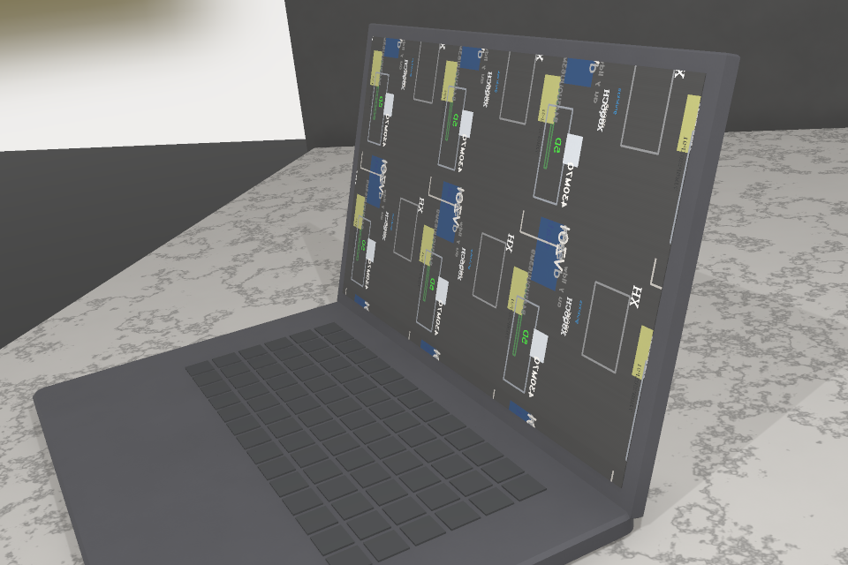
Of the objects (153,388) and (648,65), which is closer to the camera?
(648,65)

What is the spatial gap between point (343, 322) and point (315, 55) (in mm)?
668

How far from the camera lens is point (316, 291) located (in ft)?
2.502

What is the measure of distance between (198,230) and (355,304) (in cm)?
35.0

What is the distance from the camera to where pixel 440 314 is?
570 millimetres

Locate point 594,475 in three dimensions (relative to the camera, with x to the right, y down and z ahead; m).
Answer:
(0.083, 0.094, 0.443)

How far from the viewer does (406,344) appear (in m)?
0.609

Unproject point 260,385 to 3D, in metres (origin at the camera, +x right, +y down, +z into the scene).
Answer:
(-0.105, 0.066, 0.582)

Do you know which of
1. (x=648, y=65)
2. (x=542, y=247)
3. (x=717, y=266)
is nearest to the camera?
(x=648, y=65)

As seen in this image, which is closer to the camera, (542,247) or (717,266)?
(542,247)

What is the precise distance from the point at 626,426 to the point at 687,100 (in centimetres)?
15.0

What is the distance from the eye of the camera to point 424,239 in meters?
0.587

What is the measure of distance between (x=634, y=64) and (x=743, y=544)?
223 mm

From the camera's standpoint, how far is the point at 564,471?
1.507 ft

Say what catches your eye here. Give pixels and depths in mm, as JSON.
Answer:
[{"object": "laptop", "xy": [435, 330], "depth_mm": 575}]

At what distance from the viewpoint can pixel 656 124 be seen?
15.98 inches

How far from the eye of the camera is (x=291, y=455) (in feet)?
1.639

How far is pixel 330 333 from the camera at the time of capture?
649 mm
